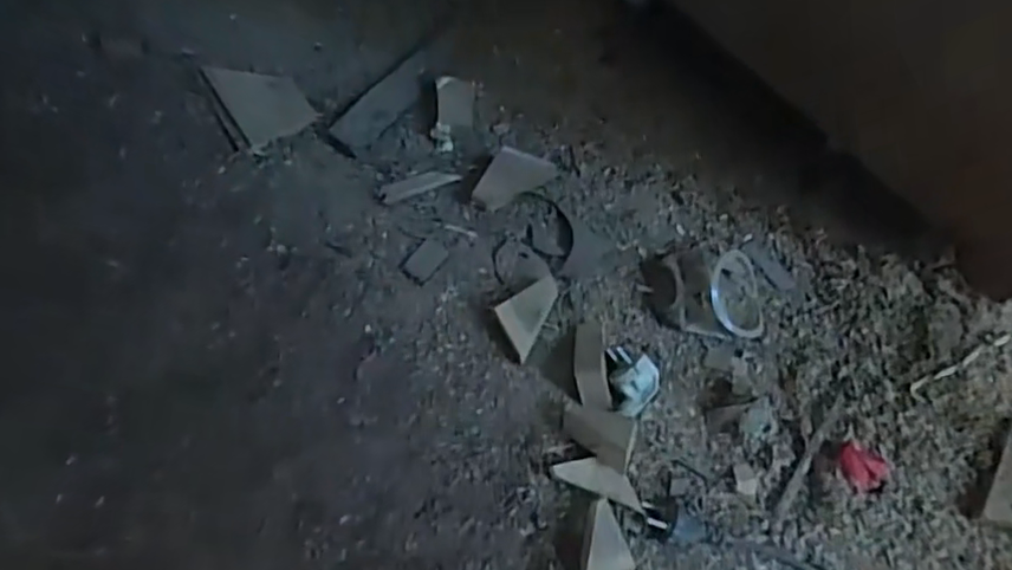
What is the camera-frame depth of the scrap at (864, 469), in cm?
55.4
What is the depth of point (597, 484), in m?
0.540
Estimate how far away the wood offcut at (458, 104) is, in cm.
68.9
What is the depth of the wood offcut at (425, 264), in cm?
63.2
